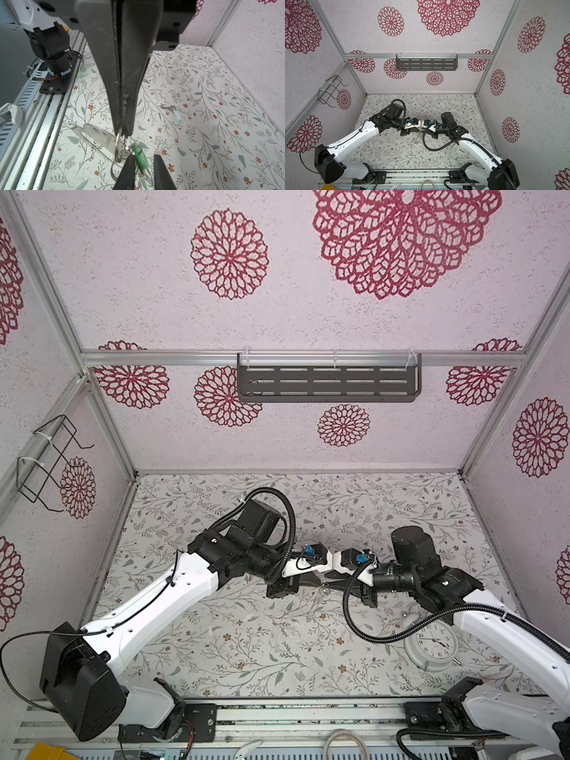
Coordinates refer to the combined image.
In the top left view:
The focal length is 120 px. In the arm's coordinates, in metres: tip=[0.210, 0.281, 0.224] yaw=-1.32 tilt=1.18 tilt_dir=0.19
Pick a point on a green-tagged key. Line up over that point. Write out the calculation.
Green-tagged key: pixel (141, 157)
Spot straight below the gripper: (142, 162)
Error right in the image ≈ 0.000 m
Error up in the image ≈ 0.004 m
Image right, in the arm's axes = (cos(yaw), sin(yaw)) = (cos(-1.32), sin(-1.32)) = (0.248, -0.969)
Image up, in the arm's axes = (-sin(yaw), cos(yaw)) = (0.969, 0.248)
Move = error right · image right + error up · image up = 0.000 · (0.248, -0.969) + 0.004 · (0.969, 0.248) = (0.004, 0.001) m
Goal = tip + move = (0.210, 0.281) + (0.004, 0.001) = (0.214, 0.282) m
Length of the move = √(0.004² + 0.001²) = 0.004 m
Lined up before moving (within 0.02 m)? 0.004 < 0.02, so yes
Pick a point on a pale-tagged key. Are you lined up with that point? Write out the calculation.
Pale-tagged key: pixel (175, 112)
Spot straight below the gripper: (142, 162)
Error right in the image ≈ 0.138 m
Error up in the image ≈ 0.185 m
Image right, in the arm's axes = (cos(yaw), sin(yaw)) = (cos(-1.32), sin(-1.32)) = (0.248, -0.969)
Image up, in the arm's axes = (-sin(yaw), cos(yaw)) = (0.969, 0.248)
Move = error right · image right + error up · image up = 0.138 · (0.248, -0.969) + 0.185 · (0.969, 0.248) = (0.213, -0.088) m
Goal = tip + move = (0.210, 0.281) + (0.213, -0.088) = (0.423, 0.193) m
Length of the move = √(0.213² + (-0.088)²) = 0.230 m
Lined up (within 0.02 m)? 0.230 ≥ 0.02, so no
